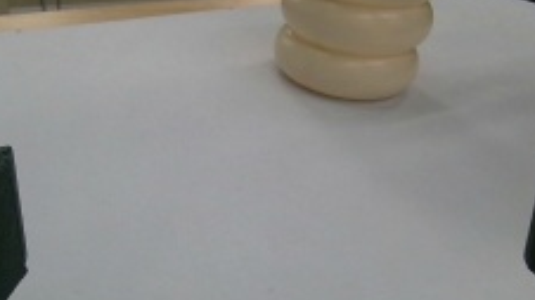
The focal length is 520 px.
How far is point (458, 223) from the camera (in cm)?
25.0
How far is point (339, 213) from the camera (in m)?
0.249
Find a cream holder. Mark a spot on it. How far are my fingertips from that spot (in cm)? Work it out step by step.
Where the fingertips would meet: at (266, 165), depth ≈ 11.2 cm
Cream holder: at (358, 10), depth ≈ 31.7 cm
Ahead = object depth - fingertip depth = 31.7 - 11.2 = 20.5 cm
Right of the fingertips ≈ 7.6 cm
Down from the fingertips ≈ -9.2 cm
Distance = √(ahead² + right² + down²) = √(20.5² + 7.6² + (-9.2)²) = 23.7 cm
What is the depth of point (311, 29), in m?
0.333
